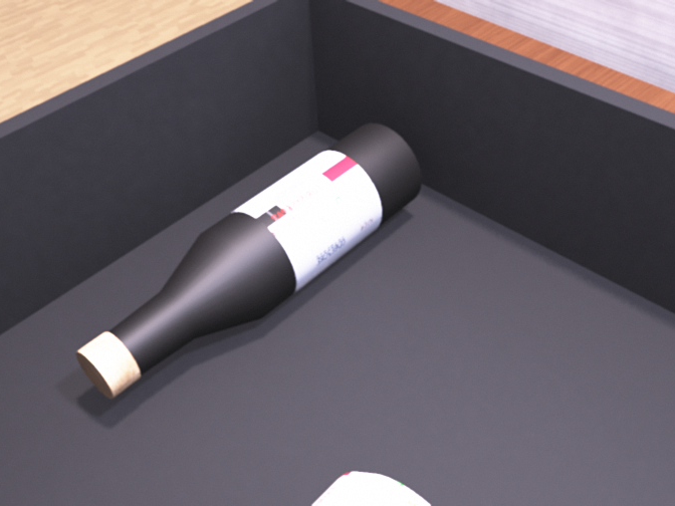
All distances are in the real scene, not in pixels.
Operator: Can you estimate how far pixel (108, 79) is from pixel (114, 406)?
Robot: 182mm
Operator: Say whether the bottle near (262, 253) is located less than 200mm from the camera that shot this. (yes/no)
Robot: no
Operator: Estimate the distance between the camera and pixel (270, 276).
Robot: 432mm
Operator: Which is at less depth: pixel (114, 406) or pixel (277, 7)?
Robot: pixel (114, 406)
Operator: please estimate depth for pixel (108, 79)
Robot: 445mm
Operator: Need depth of pixel (492, 219) from the camera.
Robot: 520mm
Operator: Compute the depth of pixel (342, 75) in camera coordinates.
Robot: 549mm
Operator: How much distance lies between pixel (492, 219) and the bottle near (262, 253), point to point?
Robot: 172mm
